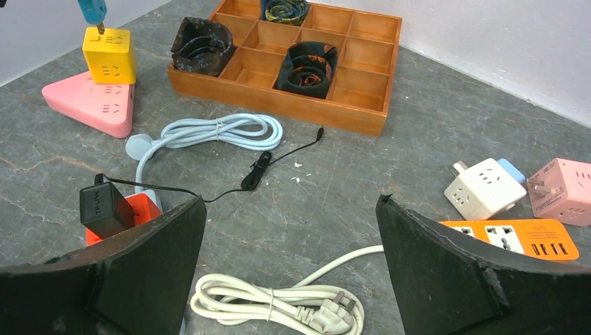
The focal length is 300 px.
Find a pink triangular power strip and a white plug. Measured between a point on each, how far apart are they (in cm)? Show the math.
Pink triangular power strip: pixel (97, 104), depth ≈ 44.3 cm
White plug: pixel (485, 191), depth ≈ 34.7 cm
Offset in the image plane ≈ 52.8 cm
Depth offset = 44.3 - 34.7 = 9.6 cm
Distance = √(offset in the image plane² + depth offset²) = √(52.8² + 9.6²) = 53.7 cm
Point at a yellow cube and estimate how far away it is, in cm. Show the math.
Pixel: (107, 48)
Edges: (108, 83), (110, 28)
Size in the image = √((110 - 108)² + (83 - 28)²) = 55 px
Actual size ≈ 8.1 cm
Depth = focal length × actual size / size in the image = 300 × 8.1 / 55 = 44.2 cm
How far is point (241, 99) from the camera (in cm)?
47.6
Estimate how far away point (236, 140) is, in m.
0.436
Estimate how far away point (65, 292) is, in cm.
5.8
